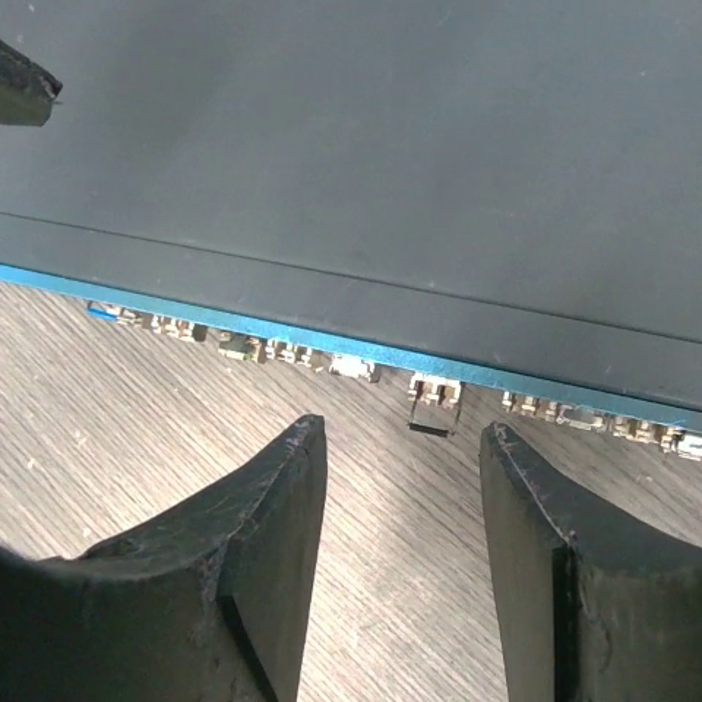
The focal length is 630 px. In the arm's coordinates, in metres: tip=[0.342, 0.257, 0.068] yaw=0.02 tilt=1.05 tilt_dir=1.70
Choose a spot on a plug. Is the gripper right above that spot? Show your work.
Plug: pixel (433, 408)
Going straight down, the gripper lands at: (435, 442)
Error right in the picture ≈ 0.004 m
Error up in the picture ≈ 0.008 m
Picture right, in the arm's axes = (cos(yaw), sin(yaw)) = (cos(0.02), sin(0.02)) = (1.000, 0.020)
Picture up, in the arm's axes = (-sin(yaw), cos(yaw)) = (-0.020, 1.000)
Move = error right × picture right + error up × picture up = 0.004 × (1.000, 0.020) + 0.008 × (-0.020, 1.000) = (0.004, 0.008) m
Target = tip + move = (0.342, 0.257) + (0.004, 0.008) = (0.346, 0.265) m
Length of the move = √(0.004² + 0.008²) = 0.009 m
Lined up (within 0.02 m)? 0.009 < 0.02, so yes
